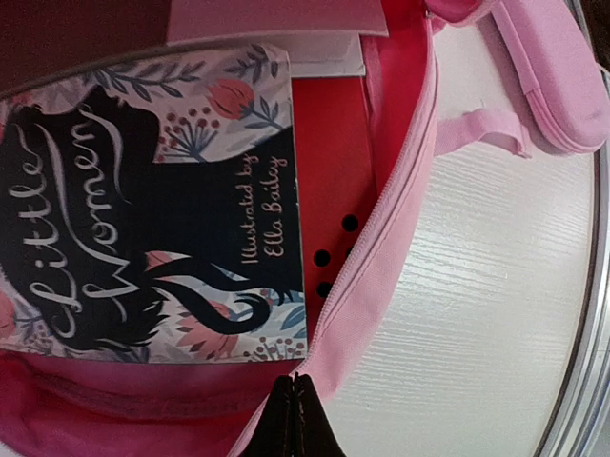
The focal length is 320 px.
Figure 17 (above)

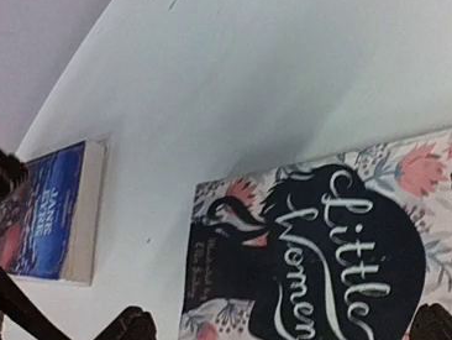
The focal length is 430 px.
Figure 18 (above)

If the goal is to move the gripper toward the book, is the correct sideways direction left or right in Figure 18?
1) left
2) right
2
